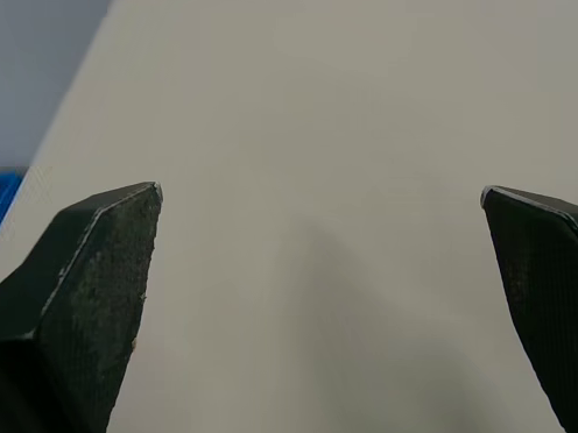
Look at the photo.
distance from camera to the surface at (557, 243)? 69 mm.
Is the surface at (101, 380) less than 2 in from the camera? No.
